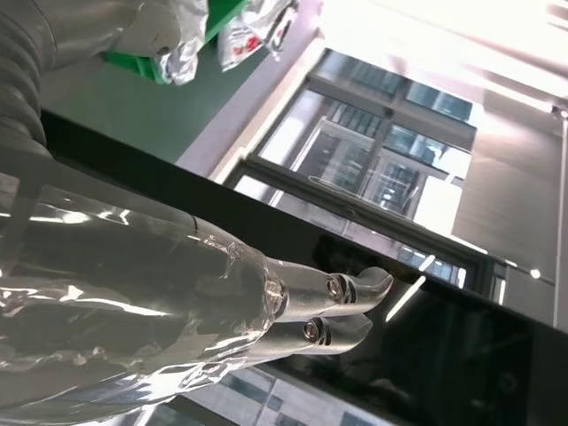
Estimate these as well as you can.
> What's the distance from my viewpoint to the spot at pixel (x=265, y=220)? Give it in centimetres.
About 38.8 centimetres.
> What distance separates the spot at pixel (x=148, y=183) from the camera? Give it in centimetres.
About 40.7 centimetres.
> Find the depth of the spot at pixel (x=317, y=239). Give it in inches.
About 14.9 inches.
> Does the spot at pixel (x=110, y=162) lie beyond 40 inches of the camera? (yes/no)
No.
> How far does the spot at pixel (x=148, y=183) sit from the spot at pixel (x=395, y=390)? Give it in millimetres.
About 309 millimetres.
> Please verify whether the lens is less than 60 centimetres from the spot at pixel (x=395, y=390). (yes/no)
Yes.
